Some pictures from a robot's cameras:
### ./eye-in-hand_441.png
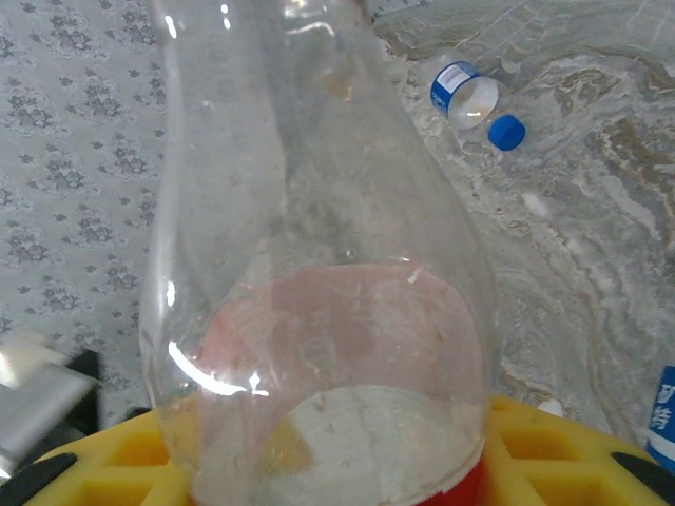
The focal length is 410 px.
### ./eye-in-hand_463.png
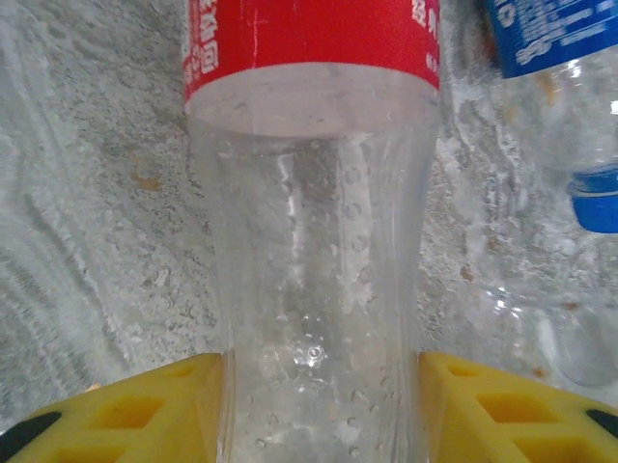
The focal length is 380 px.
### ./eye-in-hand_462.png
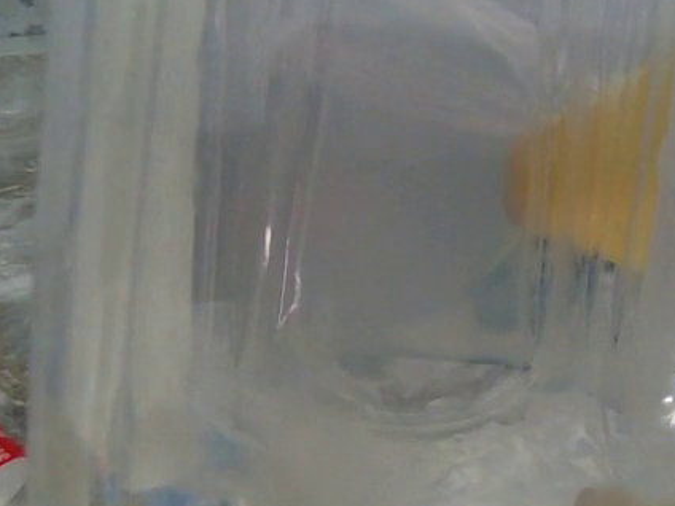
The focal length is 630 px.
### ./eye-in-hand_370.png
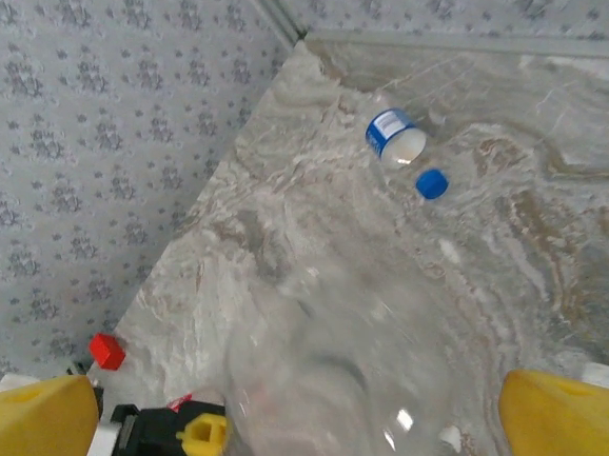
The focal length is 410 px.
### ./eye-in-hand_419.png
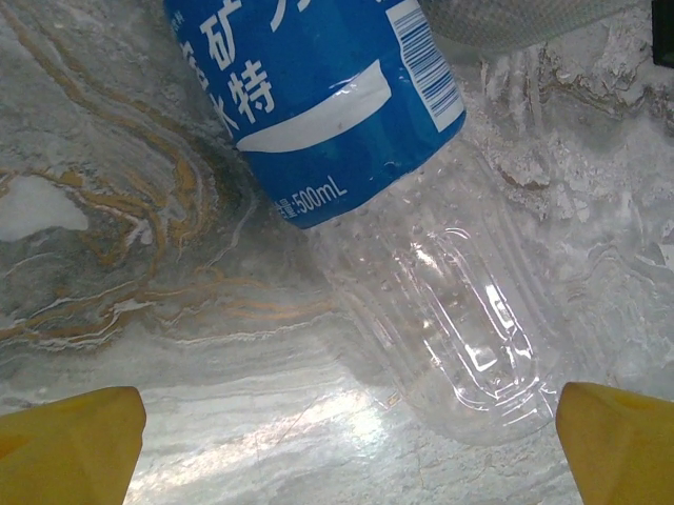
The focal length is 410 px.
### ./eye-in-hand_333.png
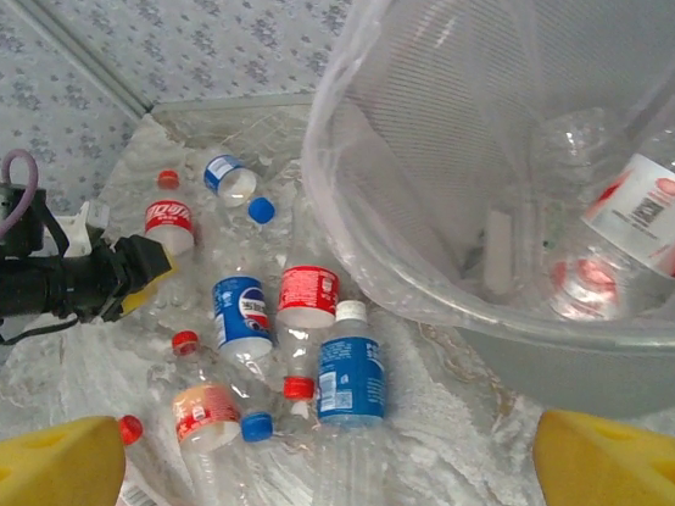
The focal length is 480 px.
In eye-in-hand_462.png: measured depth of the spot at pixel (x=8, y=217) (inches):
16.6
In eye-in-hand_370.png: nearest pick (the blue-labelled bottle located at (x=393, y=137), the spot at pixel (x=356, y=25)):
blue-labelled bottle located at (x=393, y=137)
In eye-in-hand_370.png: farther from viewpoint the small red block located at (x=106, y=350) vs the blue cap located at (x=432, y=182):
small red block
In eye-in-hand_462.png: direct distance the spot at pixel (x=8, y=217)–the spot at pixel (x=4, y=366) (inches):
4.2
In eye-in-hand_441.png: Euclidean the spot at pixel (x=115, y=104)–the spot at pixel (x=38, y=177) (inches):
5.7
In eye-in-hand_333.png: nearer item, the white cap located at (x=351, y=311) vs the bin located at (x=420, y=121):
bin
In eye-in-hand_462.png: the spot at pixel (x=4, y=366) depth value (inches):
14.3
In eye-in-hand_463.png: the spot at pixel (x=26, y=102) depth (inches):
4.1
